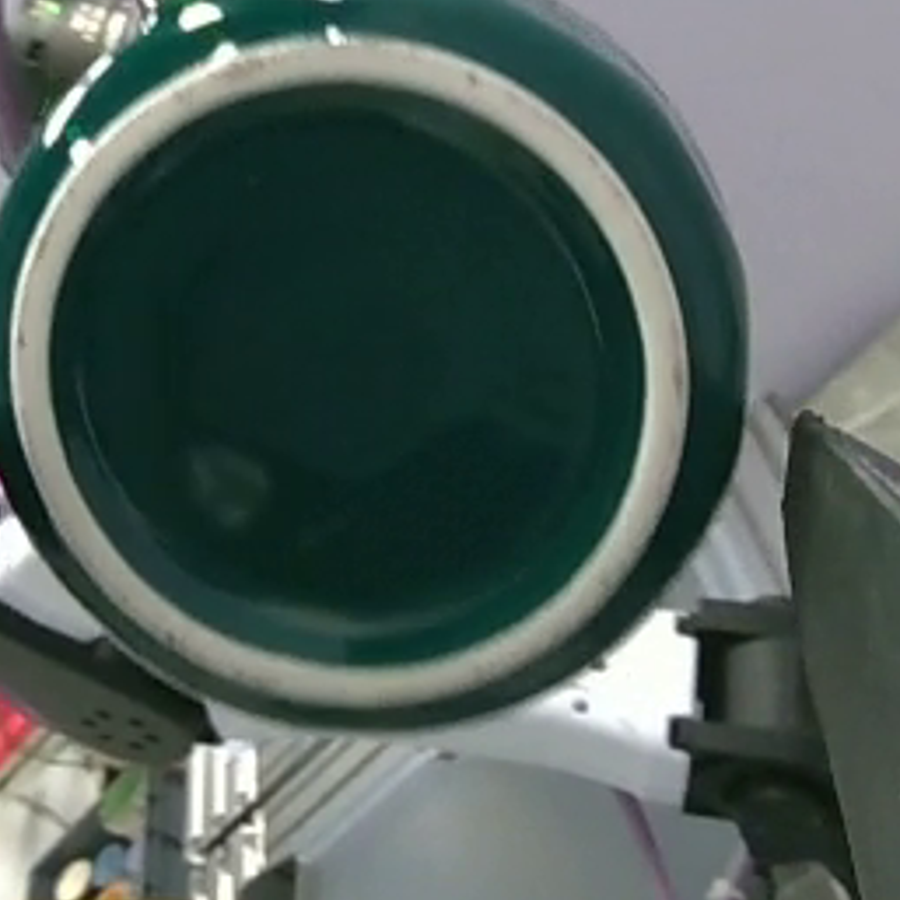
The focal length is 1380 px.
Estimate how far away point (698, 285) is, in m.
0.13
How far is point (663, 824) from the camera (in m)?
0.72
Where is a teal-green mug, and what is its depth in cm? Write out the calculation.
Position in the image: (358, 320)
Endpoints: (21, 161), (745, 380)
Size in pixels = sqrt((745 - 21)**2 + (380 - 161)**2) = 756 px
True size ~ 7.4 cm
Distance = focal length * true size / size in pixels = 1380 * 7.4 / 756 = 13.5 cm
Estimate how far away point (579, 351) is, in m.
0.14
